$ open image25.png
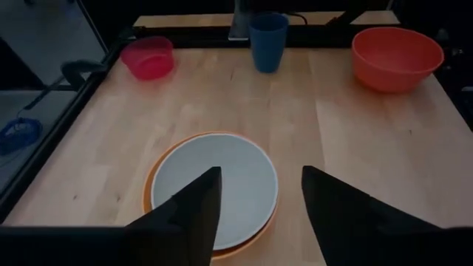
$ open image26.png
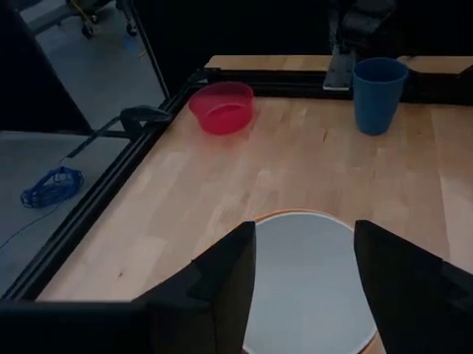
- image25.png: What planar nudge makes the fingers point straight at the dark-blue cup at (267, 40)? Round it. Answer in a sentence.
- To aim the arm at the dark-blue cup at (267, 40), jog it 5cm right and 7cm up.
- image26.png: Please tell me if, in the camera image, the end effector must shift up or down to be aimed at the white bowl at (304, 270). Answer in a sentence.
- In the gripper's camera frame, the direction toward the white bowl at (304, 270) is down.
